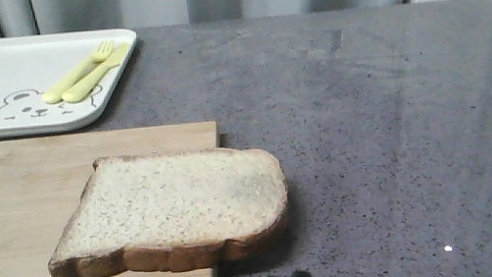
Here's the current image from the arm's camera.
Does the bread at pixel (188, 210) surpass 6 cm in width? yes
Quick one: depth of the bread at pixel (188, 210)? 0.306 m
